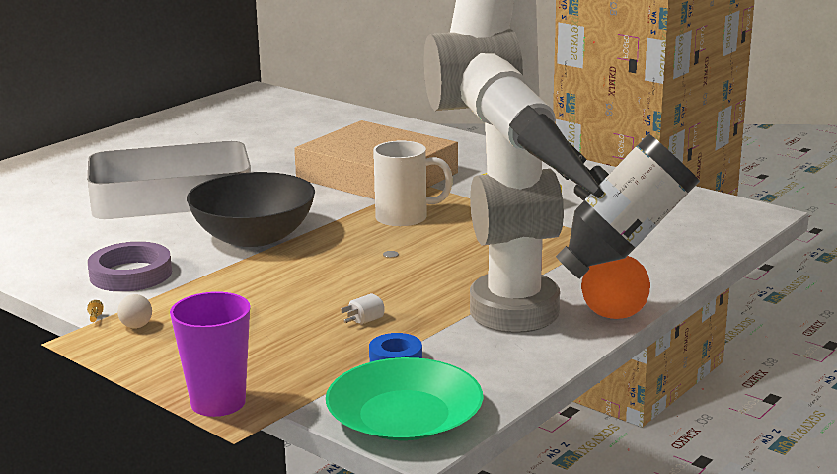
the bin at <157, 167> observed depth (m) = 1.97
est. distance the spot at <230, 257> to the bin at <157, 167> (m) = 0.33
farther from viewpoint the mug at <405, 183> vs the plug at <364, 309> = mug
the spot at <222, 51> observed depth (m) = 2.39
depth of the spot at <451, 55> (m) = 1.34
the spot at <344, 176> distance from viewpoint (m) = 1.92
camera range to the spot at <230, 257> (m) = 1.71
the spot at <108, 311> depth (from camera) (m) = 1.57
